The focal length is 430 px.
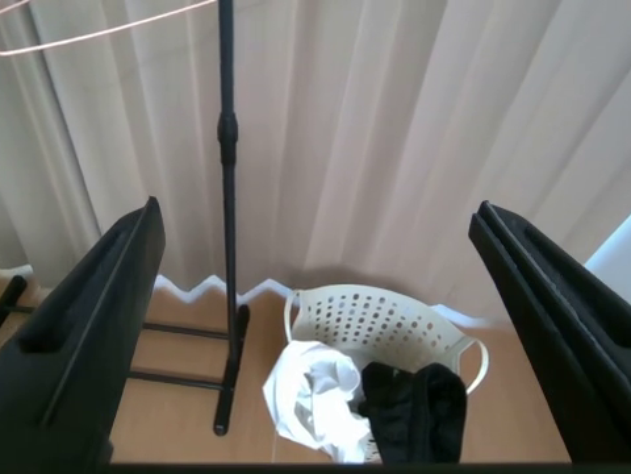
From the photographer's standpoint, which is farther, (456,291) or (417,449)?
(456,291)

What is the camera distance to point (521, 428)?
1323 millimetres

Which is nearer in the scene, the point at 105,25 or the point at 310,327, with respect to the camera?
the point at 105,25

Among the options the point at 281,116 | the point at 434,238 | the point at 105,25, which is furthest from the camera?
the point at 434,238

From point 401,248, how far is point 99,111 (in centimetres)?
88.2

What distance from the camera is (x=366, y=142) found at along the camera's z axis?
1049 mm

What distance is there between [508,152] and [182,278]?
1.021m

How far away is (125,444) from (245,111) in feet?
3.015

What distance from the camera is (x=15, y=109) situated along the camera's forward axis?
0.955m

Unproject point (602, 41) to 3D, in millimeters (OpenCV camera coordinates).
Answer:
(547, -373, 845)

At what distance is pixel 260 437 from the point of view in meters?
1.180

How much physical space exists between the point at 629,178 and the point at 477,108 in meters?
0.465

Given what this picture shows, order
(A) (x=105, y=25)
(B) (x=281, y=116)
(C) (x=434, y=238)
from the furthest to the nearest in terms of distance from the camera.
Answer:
(C) (x=434, y=238) > (B) (x=281, y=116) > (A) (x=105, y=25)

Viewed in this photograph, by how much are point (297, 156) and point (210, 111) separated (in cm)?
24.0

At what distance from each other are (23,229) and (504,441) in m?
1.541

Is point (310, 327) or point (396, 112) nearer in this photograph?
point (396, 112)

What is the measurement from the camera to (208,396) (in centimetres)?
123.5

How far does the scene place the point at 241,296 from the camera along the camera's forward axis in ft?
4.866

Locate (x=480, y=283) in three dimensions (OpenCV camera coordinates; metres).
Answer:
(0.533, 0.152, 1.423)

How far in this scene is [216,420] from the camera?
1166 millimetres

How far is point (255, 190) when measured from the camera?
1.165 m

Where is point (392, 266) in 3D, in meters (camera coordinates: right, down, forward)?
(0.236, 0.092, 1.345)

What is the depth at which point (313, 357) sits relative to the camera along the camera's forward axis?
96.3 centimetres
